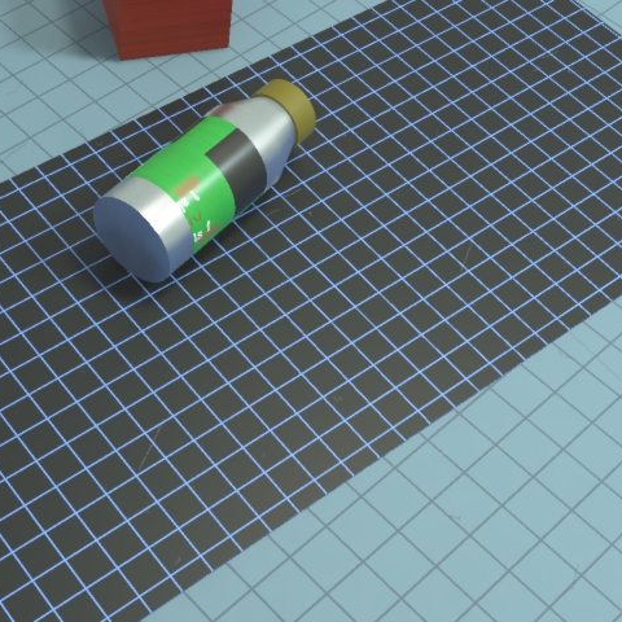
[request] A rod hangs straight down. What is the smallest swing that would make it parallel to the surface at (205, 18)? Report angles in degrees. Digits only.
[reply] 0
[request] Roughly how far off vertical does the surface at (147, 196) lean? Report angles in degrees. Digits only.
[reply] 87
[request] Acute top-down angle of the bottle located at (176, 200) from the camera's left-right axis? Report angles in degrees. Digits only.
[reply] 53
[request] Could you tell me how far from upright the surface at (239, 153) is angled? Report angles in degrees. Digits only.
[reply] 58
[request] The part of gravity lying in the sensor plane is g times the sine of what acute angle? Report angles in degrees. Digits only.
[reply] 38
